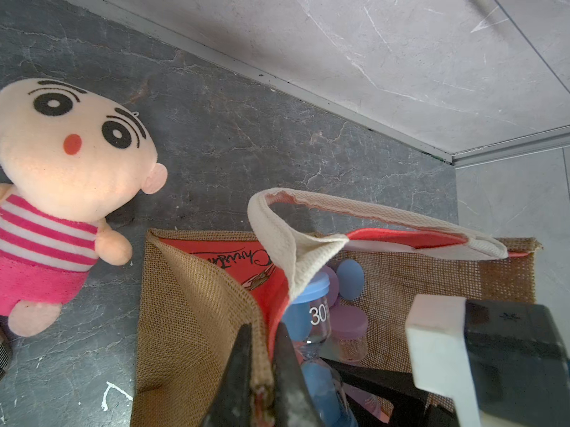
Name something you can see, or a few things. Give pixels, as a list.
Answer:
- bag [188,314]

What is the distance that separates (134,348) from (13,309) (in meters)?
0.121

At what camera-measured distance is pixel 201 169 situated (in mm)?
298

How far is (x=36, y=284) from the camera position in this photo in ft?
0.527

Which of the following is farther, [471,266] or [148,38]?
[148,38]

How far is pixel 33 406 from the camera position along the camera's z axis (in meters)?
0.200

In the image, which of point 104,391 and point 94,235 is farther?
point 104,391

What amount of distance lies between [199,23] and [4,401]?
40.9 centimetres

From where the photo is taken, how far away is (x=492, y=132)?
1.915 feet

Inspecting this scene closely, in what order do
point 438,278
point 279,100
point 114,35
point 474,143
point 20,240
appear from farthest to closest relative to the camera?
point 474,143 > point 279,100 > point 114,35 > point 438,278 > point 20,240

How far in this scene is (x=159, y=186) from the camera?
0.739 ft

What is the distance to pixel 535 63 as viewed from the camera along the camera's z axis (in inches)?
15.01

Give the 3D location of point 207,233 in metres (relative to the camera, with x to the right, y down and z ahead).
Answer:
(-0.100, 0.024, 0.296)

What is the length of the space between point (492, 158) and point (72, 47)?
86.5cm

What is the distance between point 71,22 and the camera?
0.751 feet

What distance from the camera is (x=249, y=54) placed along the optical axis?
1.080 ft

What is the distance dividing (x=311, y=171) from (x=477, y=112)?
368 mm

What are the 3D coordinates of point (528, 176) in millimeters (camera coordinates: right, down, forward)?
(567, -82, 614)
